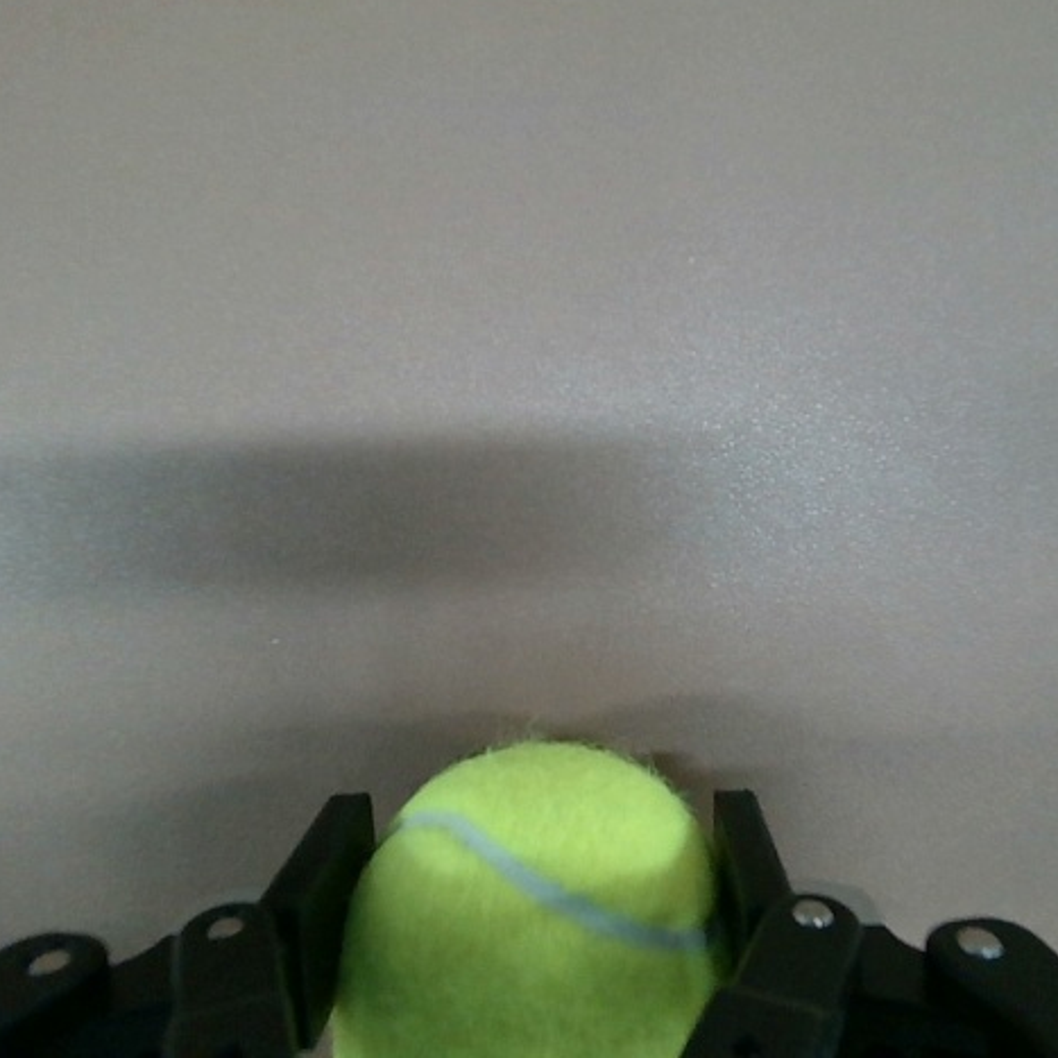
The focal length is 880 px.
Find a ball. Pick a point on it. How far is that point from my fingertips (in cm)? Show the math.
Where the fingertips would meet: pixel (543, 837), depth ≈ 16.4 cm
Ball: pixel (529, 945), depth ≈ 11.5 cm
Ahead = object depth - fingertip depth = 11.5 - 16.4 = -4.9 cm
Right of the fingertips ≈ 0.1 cm
Down from the fingertips ≈ -0.3 cm
Straight-line distance = √(ahead² + right² + down²) = √((-4.9)² + 0.1² + (-0.3)²) = 4.9 cm
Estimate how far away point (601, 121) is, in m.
0.17
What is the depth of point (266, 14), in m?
0.17
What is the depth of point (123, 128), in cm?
16.5
